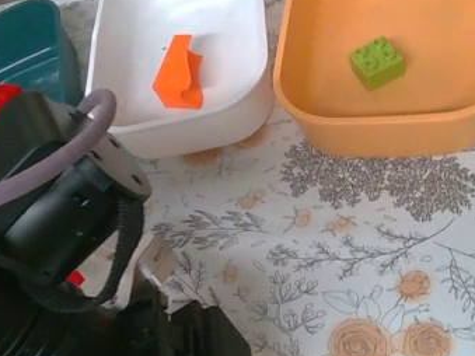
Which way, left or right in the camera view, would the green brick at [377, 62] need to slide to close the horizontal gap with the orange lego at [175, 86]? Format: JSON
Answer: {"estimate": "left"}
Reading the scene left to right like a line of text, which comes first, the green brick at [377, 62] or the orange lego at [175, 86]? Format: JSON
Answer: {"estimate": "the orange lego"}
